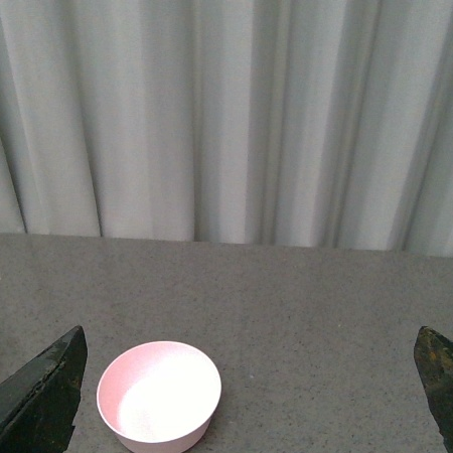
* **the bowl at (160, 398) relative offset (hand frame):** Left: 63mm / down: 296mm / forward: 222mm.
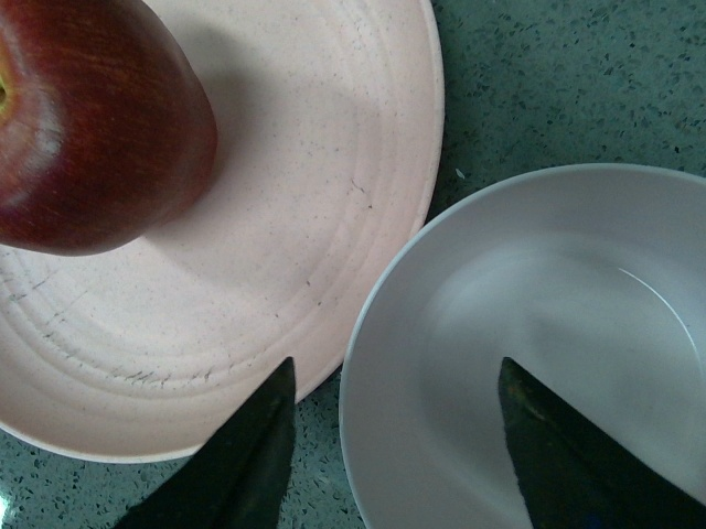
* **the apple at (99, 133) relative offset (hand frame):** Left: 71mm / up: 45mm / forward: 34mm.
